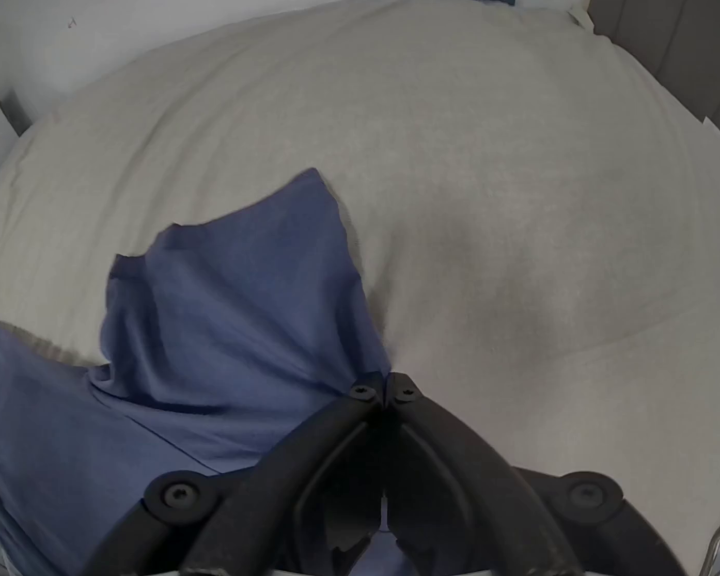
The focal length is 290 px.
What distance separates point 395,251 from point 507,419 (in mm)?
104

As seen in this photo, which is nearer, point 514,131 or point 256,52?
point 514,131

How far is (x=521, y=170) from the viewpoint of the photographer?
170mm

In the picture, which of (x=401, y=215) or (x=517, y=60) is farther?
(x=517, y=60)

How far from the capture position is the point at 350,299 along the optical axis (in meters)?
0.14

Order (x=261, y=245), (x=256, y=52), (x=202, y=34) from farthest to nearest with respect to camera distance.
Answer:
(x=202, y=34) > (x=256, y=52) > (x=261, y=245)

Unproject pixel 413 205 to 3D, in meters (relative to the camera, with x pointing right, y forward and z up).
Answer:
(0.032, 0.168, 0.049)

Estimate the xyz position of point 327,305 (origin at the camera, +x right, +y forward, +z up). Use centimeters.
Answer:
(-1.6, 13.9, -0.8)

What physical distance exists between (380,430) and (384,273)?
8.3cm

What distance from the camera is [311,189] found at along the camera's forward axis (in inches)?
6.87

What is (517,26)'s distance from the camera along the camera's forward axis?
31.4 cm

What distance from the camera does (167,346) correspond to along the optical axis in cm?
14.7

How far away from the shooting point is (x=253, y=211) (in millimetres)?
175

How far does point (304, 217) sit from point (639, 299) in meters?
0.21

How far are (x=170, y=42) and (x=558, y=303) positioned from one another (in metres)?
1.04

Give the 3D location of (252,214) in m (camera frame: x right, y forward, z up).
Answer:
(-0.068, 0.174, 0.045)

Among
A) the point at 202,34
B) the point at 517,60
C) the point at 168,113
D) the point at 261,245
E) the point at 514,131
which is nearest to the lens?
the point at 261,245

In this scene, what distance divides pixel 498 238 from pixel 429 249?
0.135 feet

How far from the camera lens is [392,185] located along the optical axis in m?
0.18

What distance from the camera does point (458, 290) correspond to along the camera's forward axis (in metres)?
0.14

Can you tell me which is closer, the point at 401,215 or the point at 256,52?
the point at 401,215

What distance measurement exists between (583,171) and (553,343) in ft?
0.45

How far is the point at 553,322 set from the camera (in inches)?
5.14
